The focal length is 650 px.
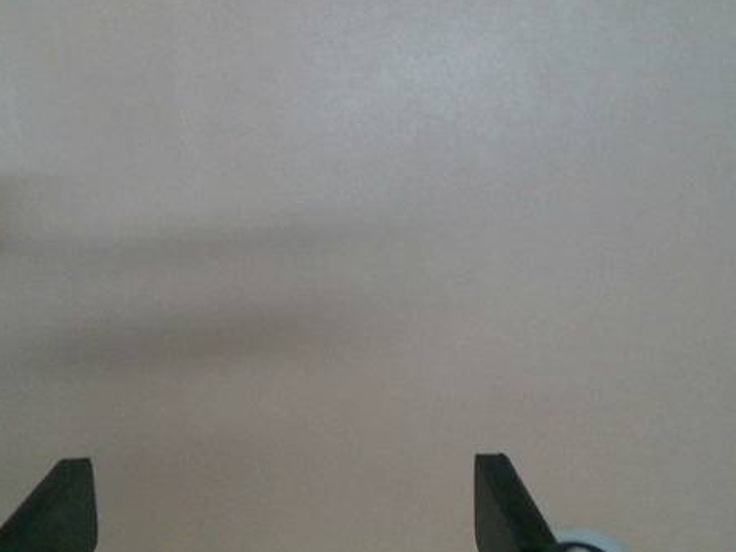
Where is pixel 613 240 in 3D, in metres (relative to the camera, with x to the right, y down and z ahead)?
(0.241, -0.036, 0.645)

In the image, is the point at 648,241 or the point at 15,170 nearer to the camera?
the point at 15,170

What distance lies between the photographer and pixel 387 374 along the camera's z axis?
0.665 metres

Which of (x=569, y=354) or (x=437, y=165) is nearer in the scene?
(x=437, y=165)

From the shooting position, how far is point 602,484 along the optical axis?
702 mm

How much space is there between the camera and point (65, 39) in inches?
22.76

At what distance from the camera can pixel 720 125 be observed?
624mm

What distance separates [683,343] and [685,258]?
87mm

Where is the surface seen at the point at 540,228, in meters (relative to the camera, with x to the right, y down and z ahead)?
(0.168, -0.047, 0.639)

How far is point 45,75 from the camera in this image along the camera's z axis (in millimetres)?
585

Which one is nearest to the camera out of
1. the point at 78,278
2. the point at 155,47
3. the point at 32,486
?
the point at 155,47

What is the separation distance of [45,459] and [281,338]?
0.286 meters

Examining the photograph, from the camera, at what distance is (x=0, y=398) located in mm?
653

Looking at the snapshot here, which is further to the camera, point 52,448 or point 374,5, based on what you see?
point 52,448

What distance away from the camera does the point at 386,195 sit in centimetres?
62.6

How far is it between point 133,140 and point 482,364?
16.22 inches

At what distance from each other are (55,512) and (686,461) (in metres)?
0.708

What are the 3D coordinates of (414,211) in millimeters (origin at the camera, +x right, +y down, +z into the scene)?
(45, -63, 630)

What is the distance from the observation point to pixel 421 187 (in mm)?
625

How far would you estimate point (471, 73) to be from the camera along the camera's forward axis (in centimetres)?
60.3

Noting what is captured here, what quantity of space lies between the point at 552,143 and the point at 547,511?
15.11 inches

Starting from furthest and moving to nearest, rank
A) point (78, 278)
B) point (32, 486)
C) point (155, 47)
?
point (32, 486), point (78, 278), point (155, 47)

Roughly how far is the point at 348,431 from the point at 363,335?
0.105m
